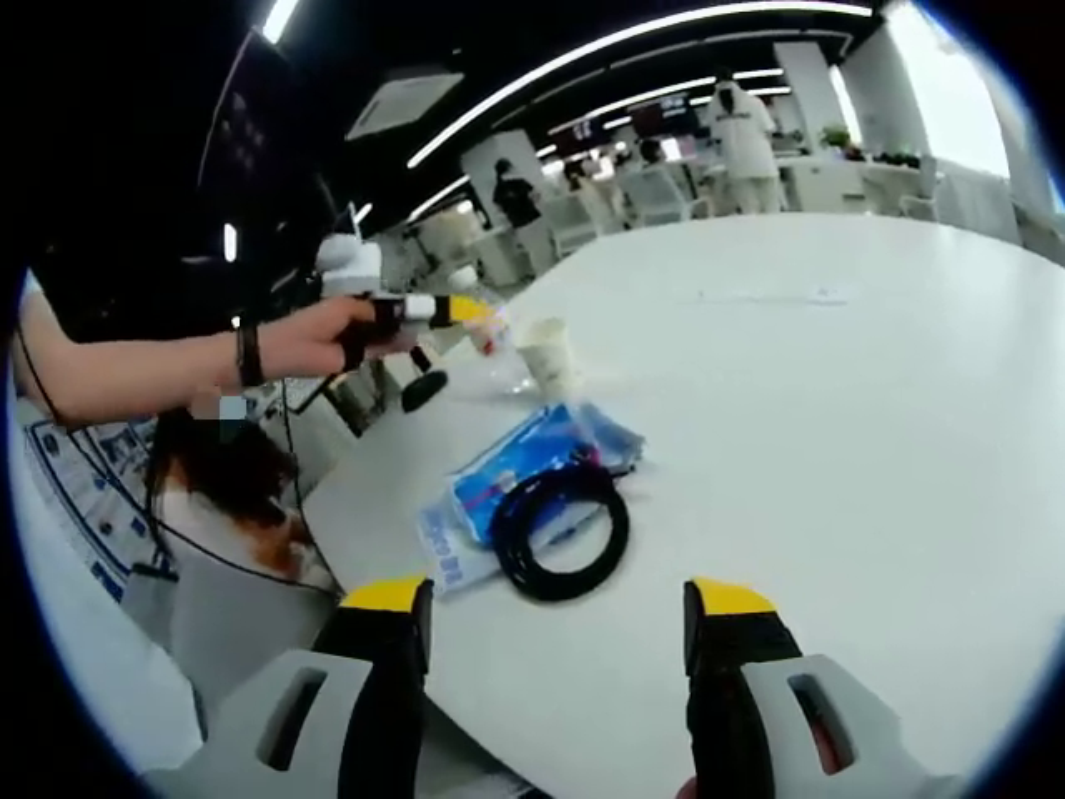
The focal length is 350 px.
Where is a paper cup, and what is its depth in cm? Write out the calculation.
Position in the image: (544, 350)
Edge pixels: (528, 366), (570, 356)
Span in pixels = sqrt((570 - 528)^2 + (366 - 356)^2) = 43 px
Real span: about 4.8 cm
Distance from the camera = focal length * real span / span in pixels = 350 * 4.8 / 43 = 39.1 cm
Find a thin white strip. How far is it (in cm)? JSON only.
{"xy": [460, 124], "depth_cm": 329.5}
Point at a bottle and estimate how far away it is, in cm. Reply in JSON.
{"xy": [490, 333], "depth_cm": 41.7}
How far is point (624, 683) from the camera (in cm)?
16.1
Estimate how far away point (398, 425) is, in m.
0.563
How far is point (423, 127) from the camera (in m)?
3.159
